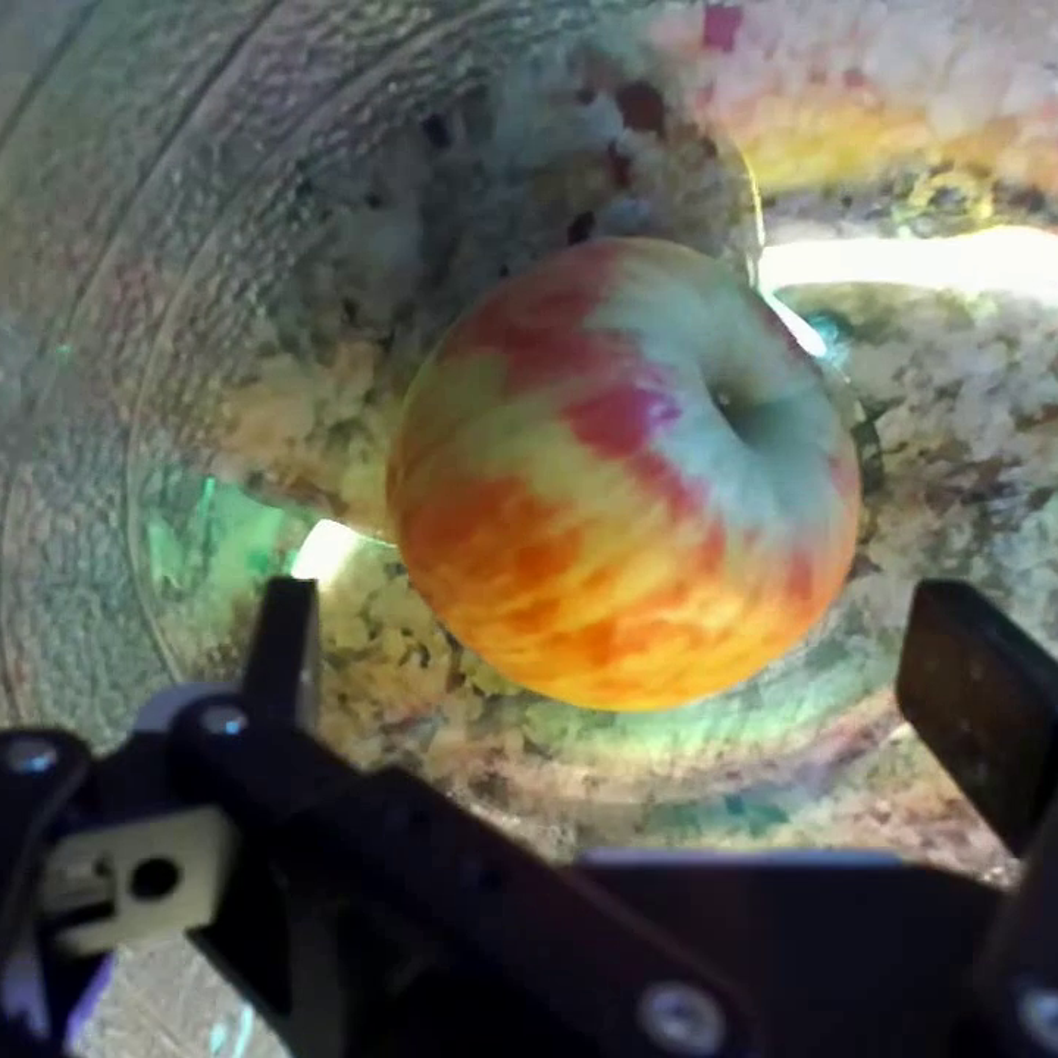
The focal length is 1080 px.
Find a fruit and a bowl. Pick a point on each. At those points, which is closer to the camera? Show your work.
Fruit: at (626, 468), depth ≈ 15.6 cm
Bowl: at (190, 207), depth ≈ 18.1 cm
Depths: 15.6 < 18.1
Closer to the camera: fruit
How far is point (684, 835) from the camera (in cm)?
27.9
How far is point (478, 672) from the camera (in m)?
0.264
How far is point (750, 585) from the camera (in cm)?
16.2
